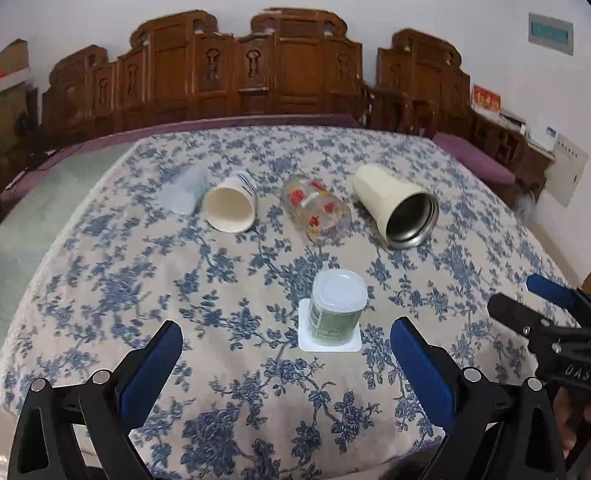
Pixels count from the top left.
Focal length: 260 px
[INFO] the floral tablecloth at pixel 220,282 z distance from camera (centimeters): 28.9
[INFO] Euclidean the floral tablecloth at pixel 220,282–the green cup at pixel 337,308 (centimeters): 15.0
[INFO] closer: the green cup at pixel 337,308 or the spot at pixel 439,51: green cup at pixel 337,308
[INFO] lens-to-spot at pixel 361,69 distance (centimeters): 121.1
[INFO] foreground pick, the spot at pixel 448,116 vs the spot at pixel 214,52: spot at pixel 214,52
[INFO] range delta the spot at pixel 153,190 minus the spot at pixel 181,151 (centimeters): -14.8
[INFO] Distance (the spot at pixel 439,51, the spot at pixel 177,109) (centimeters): 163.6
